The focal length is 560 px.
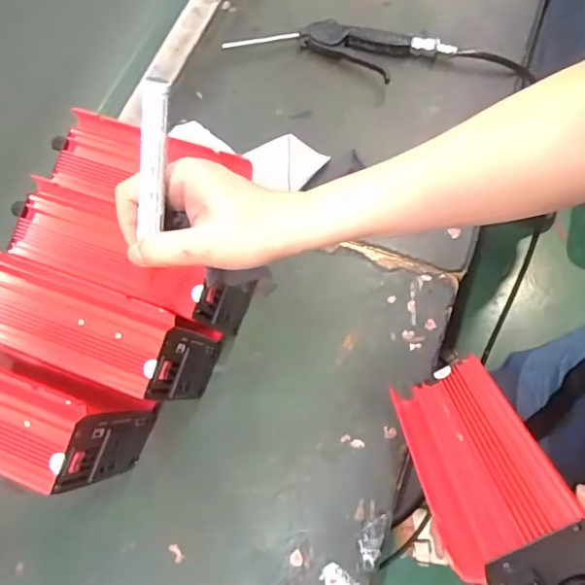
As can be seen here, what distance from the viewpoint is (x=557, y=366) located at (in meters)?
0.537

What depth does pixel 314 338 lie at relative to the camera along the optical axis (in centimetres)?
55.7

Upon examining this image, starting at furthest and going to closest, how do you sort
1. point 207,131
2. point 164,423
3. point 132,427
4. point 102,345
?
point 207,131 → point 164,423 → point 132,427 → point 102,345

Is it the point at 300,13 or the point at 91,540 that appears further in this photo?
the point at 300,13

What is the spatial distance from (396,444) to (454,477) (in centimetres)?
18.3

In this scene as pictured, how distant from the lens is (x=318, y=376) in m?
0.542

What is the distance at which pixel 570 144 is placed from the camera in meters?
0.330

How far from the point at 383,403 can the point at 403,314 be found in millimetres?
93

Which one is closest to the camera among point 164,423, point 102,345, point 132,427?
point 102,345

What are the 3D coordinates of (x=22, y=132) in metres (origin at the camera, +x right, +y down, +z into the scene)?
(-0.482, -0.286, 0.997)

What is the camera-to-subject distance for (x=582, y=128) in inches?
12.96

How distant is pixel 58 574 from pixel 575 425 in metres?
0.444

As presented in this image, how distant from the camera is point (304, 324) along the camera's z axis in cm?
56.1

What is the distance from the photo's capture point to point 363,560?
1.557ft

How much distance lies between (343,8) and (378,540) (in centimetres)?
61.6

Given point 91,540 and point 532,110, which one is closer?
point 532,110

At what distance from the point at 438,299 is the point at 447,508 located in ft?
0.938

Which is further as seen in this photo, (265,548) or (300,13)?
(300,13)

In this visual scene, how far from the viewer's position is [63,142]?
0.480 metres

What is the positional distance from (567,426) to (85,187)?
0.444 m

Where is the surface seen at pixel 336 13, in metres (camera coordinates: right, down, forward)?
(0.055, -0.349, 0.697)

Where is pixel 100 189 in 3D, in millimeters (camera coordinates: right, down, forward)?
(-160, -85, 465)

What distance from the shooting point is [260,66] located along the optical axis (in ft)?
2.226
